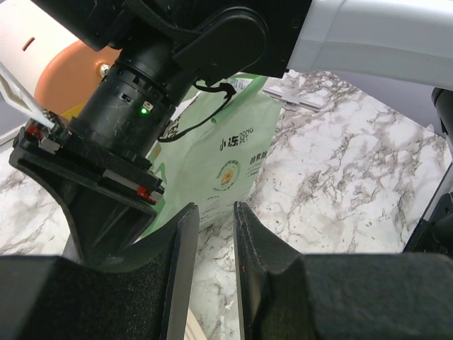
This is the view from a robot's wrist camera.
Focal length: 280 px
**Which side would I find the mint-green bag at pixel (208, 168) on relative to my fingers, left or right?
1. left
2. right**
1

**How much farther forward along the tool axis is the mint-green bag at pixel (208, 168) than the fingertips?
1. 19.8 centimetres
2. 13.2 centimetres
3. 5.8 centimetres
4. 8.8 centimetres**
2

